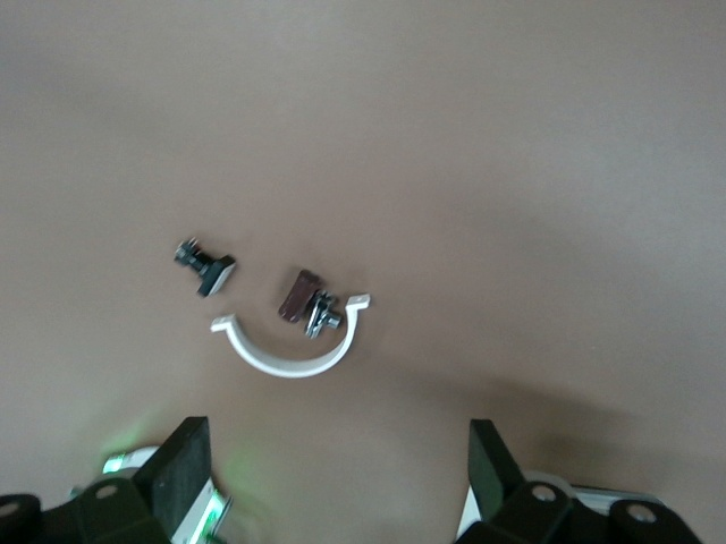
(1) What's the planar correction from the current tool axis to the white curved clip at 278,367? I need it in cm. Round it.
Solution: To center the white curved clip at 278,367 on the tool axis, the gripper moves 10 centimeters to the left and 9 centimeters down.
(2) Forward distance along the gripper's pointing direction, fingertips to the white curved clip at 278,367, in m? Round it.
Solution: 0.39 meters from the fingertips.
